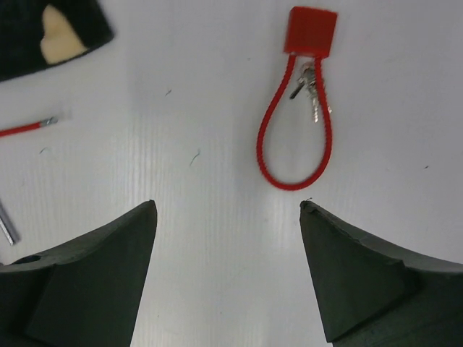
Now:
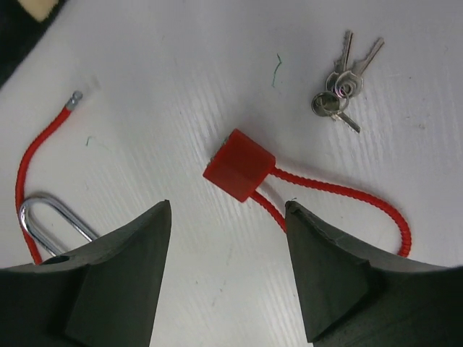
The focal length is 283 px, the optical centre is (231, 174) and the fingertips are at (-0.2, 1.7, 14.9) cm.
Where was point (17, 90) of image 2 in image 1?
out of view
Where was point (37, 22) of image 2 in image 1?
[46, 63]
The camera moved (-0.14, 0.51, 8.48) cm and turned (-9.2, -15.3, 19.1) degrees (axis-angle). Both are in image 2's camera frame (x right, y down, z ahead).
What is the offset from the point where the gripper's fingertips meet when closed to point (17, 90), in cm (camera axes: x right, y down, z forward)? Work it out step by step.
Same point in image 1: out of view, so can't triangulate
Depth by eye ≈ 19.3 cm
Right of the camera ≈ -14.8 cm
Down from the camera ≈ -5.8 cm
Offset = (right, down, depth) - fingertips = (-14.8, -5.8, 19.3) - (-0.2, 1.7, 14.9) = (-14.6, -7.5, 4.4) cm
Would closing now pinch that exact spot? no
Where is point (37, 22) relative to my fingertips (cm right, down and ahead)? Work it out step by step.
Same point in image 1: (46, 63)
Lens distortion: small
With the camera's turn undone = (46, 63) rotated by (9.2, 15.3, -19.1) degrees = (102, 79)
Parallax in x = 102 - 37 = 65 px
Pixels from centre = 102 - 231 = -129 px
Depth = (focal length · move right - pixels from centre · move ahead) / parallax = (283 · (-0.14) - (-129) · 8.48) / 65 = (-39.62 - (-1093.92)) / 65 = 1054.3 / 65 = 16.2 cm
Right of the camera = (x - centre x) · depth / focal length = (37 - 231) · 16.2 / 283 = -11.1 cm
Down from the camera = (y - centre y) · depth / focal length = (22 - 174) · 16.2 / 283 = -8.7 cm
Offset = (right, down, depth) - fingertips = (-11.1, -8.7, 16.2) - (-0.2, 1.7, 14.9) = (-10.9, -10.4, 1.3) cm
Would closing now pinch that exact spot? no
